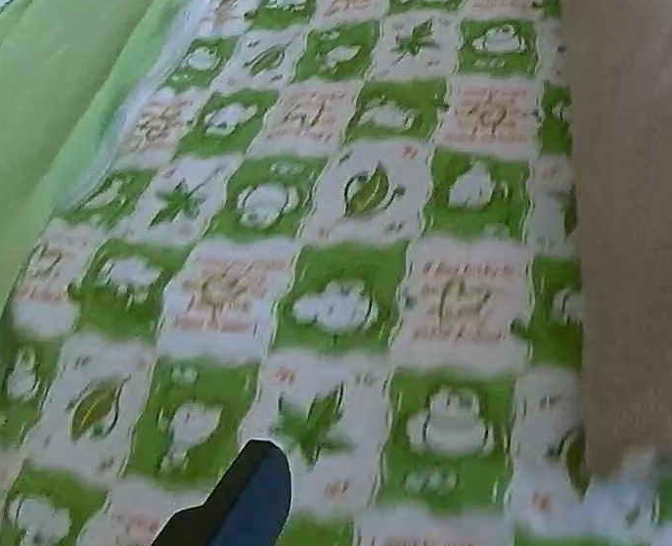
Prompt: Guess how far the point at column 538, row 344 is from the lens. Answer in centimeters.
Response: roughly 18.2 cm

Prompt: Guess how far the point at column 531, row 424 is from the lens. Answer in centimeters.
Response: roughly 16.6 cm

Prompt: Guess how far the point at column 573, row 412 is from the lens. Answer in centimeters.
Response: roughly 16.6 cm

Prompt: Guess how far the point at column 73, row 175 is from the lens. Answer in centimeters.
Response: roughly 26.8 cm

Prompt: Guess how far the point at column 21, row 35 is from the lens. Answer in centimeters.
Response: roughly 37.8 cm

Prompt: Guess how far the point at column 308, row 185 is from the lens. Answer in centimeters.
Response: roughly 24.1 cm

